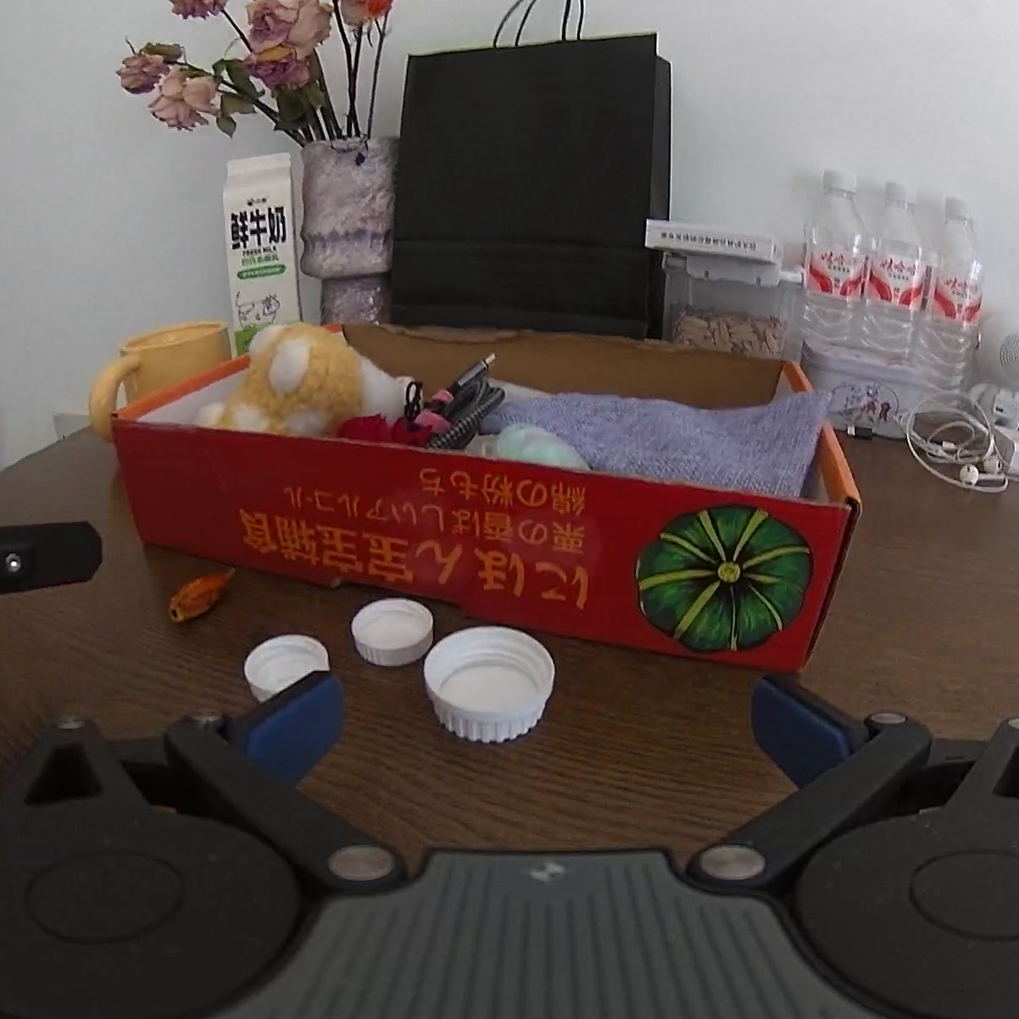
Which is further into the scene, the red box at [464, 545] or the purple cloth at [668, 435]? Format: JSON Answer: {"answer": "purple cloth"}
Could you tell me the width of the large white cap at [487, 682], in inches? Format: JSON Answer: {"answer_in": 1.6}
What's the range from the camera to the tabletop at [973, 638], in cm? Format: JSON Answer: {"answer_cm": 23.7}
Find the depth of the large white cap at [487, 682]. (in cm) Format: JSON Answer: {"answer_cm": 19.9}
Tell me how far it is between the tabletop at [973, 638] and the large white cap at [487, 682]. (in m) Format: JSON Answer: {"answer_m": 0.216}
